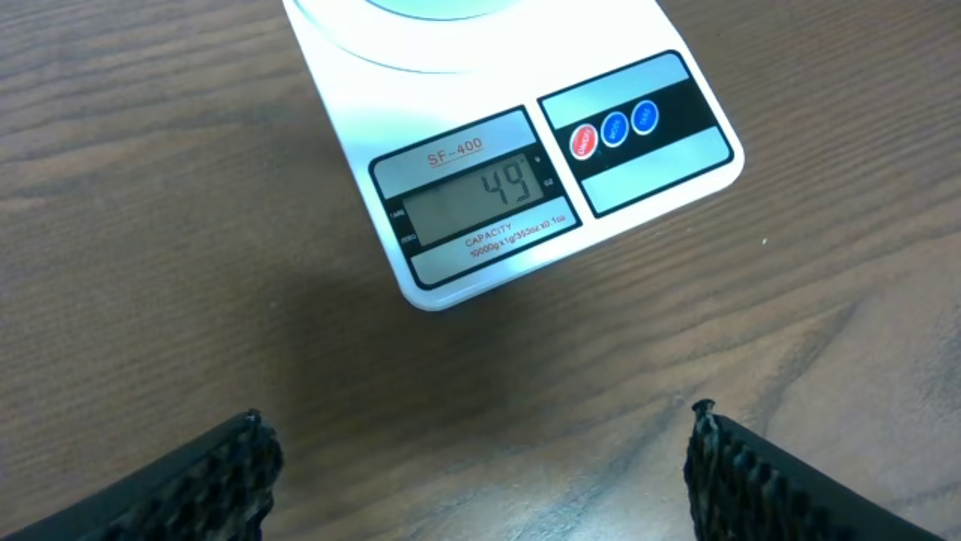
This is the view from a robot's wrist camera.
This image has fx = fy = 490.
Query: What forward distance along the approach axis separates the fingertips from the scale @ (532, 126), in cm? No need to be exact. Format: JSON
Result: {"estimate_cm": 13}
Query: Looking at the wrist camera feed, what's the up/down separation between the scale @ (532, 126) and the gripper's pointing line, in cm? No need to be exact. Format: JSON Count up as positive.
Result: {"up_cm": 4}
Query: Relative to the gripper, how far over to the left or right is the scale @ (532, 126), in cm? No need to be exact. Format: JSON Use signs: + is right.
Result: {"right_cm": 2}
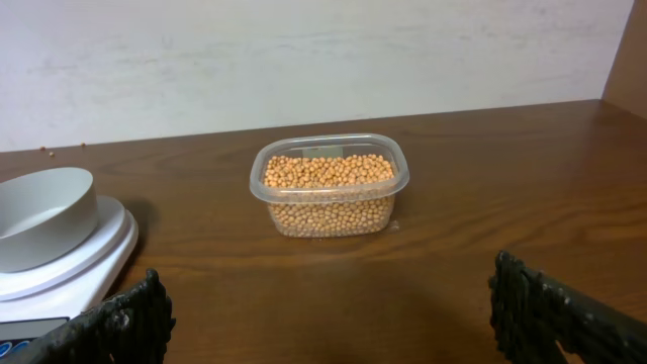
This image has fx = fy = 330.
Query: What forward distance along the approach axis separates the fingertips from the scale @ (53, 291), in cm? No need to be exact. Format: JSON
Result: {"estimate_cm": 15}
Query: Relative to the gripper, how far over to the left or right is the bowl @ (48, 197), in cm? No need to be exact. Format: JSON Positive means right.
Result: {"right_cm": -30}
